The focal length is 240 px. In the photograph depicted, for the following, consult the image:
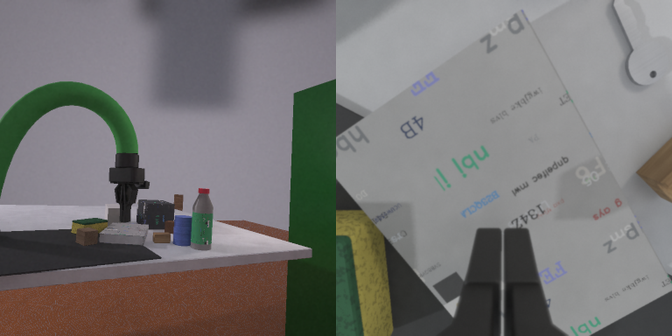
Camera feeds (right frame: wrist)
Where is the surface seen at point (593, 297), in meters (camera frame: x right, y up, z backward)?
(0.052, -0.075, -0.136)

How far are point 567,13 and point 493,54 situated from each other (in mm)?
55

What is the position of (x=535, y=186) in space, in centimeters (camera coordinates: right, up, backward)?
(1.6, -0.9, -12.0)

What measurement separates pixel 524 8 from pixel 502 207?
10.7 cm

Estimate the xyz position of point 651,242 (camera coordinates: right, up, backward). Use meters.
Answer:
(0.101, -0.051, -0.159)

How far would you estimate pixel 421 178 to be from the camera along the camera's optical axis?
118 mm

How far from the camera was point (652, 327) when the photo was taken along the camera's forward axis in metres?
0.171

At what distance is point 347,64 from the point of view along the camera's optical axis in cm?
13.0

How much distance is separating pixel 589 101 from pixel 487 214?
8.8cm

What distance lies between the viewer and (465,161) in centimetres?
11.7

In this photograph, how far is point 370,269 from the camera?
0.131 metres

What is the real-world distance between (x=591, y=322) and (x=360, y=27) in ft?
0.691

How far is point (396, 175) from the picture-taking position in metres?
0.117

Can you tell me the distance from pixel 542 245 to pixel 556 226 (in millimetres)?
13

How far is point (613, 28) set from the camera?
130 mm

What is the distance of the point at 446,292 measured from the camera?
132 millimetres

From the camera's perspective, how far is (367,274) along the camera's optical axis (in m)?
0.128
